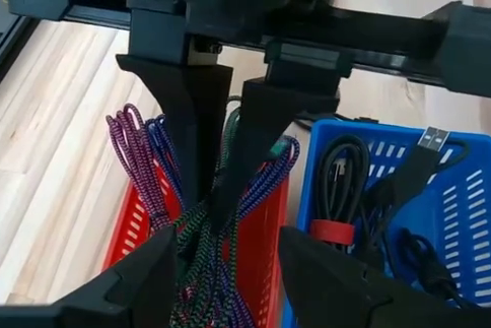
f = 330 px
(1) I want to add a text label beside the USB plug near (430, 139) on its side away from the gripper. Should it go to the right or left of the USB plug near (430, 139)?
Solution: right
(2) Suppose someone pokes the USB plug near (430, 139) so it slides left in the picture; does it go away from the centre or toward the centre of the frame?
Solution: toward the centre
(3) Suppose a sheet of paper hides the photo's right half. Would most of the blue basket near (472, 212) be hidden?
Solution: yes
